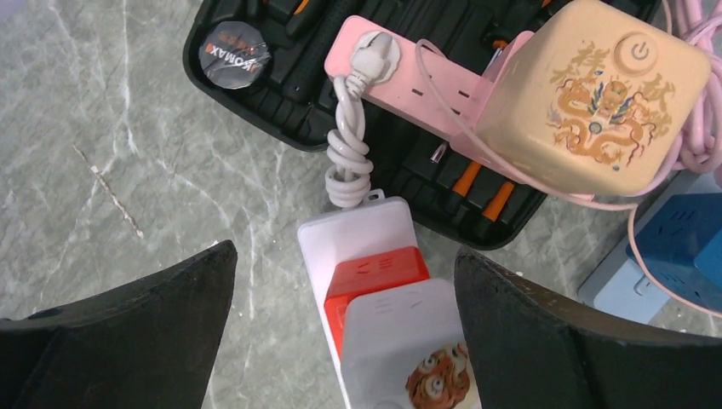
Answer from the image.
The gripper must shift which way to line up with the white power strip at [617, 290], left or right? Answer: right
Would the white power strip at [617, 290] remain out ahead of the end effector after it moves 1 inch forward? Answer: yes
